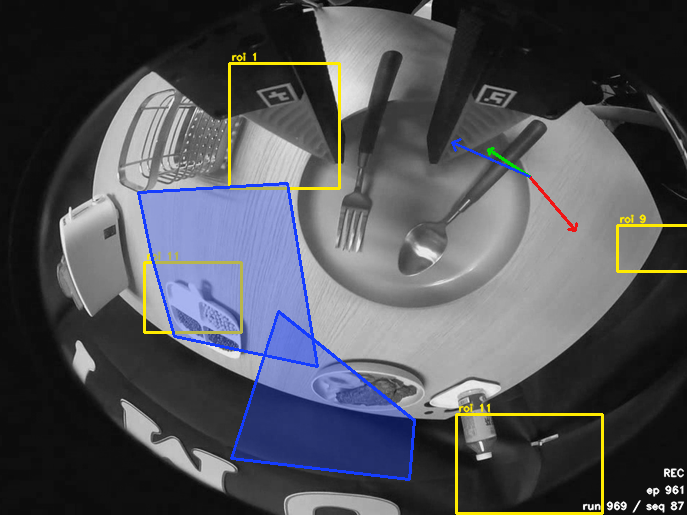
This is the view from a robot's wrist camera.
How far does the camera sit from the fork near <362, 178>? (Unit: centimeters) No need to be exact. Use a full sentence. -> The fork near <362, 178> appears at a camera distance of 18 cm.
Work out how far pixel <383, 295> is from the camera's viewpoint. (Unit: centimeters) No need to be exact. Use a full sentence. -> The z-distance from the camera to pixel <383, 295> is 23 cm.
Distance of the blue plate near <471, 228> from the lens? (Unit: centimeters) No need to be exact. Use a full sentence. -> The blue plate near <471, 228> appears at a camera distance of 19 cm.
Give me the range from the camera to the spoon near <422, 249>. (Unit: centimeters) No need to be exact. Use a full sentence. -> From where the picture was taken, the spoon near <422, 249> is about 20 cm away.
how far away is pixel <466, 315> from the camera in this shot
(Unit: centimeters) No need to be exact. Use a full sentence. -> Pixel <466, 315> has a depth from the camera of 25 cm.
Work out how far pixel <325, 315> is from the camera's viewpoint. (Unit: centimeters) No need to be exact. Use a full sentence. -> From where the picture was taken, pixel <325, 315> is about 29 cm away.
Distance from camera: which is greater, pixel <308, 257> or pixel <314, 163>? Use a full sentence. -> Comparing pixel <308, 257> with pixel <314, 163>, the object at greater depth is pixel <308, 257>.
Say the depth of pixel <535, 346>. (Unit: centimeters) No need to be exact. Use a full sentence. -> The estimated depth of pixel <535, 346> from the camera is 27 cm.
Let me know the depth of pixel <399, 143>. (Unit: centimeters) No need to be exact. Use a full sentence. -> The scene depth at pixel <399, 143> is 16 cm.
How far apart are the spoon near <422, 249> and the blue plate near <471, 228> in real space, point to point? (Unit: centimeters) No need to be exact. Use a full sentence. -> A straight line from the spoon near <422, 249> to the blue plate near <471, 228> would be 5 cm long.
